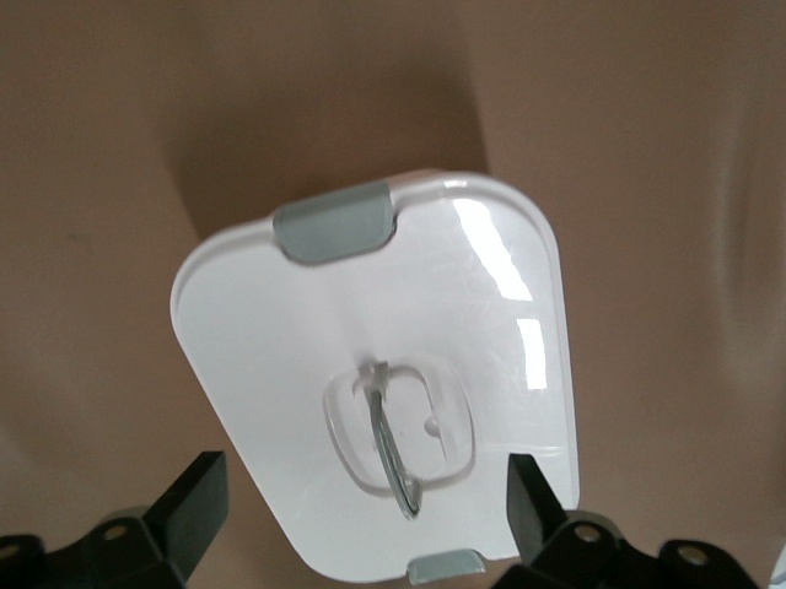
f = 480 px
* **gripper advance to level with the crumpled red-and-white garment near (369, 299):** can't see any crumpled red-and-white garment
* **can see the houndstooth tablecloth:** no
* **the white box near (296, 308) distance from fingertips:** 5.5 in
